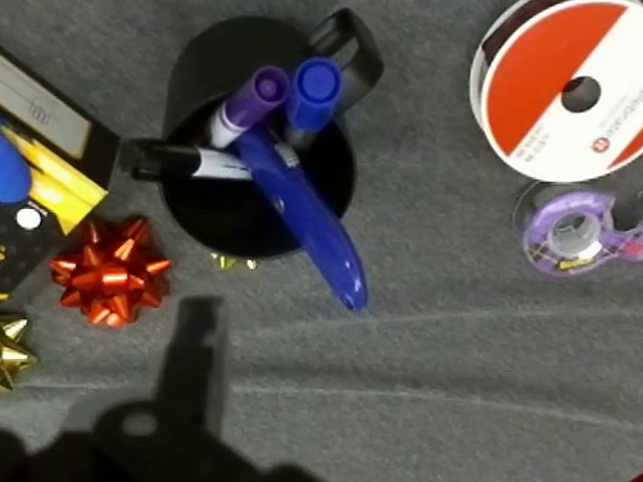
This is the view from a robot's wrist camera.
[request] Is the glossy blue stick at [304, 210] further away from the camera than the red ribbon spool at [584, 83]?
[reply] no
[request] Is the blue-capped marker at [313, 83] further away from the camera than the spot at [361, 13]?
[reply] no
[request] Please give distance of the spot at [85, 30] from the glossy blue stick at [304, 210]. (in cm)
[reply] Straight line: 16 centimetres.
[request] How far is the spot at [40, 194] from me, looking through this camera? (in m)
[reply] Around 0.44 metres.
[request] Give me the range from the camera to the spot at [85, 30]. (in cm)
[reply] The spot at [85, 30] sits about 46 centimetres away.
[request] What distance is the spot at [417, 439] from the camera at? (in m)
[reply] Depth: 0.63 metres.
